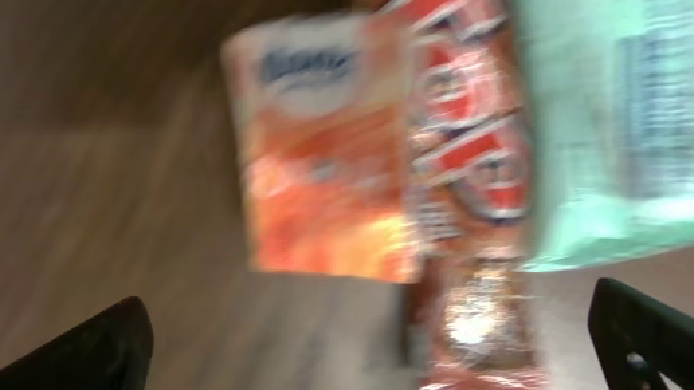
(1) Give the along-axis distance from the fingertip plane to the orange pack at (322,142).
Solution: Roughly 4.6cm.
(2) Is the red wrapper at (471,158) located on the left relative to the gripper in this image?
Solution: no
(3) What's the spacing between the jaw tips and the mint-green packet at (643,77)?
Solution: Looks like 11.1cm.
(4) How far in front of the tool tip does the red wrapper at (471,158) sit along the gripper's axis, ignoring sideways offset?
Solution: Roughly 5.7cm.
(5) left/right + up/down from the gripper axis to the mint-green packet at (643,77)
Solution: You'd move 8.5cm right and 4.2cm up.
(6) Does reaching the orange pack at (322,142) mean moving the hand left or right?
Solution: The orange pack at (322,142)? left.
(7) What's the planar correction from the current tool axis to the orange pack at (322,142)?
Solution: Move 1.0cm left and 2.5cm up.
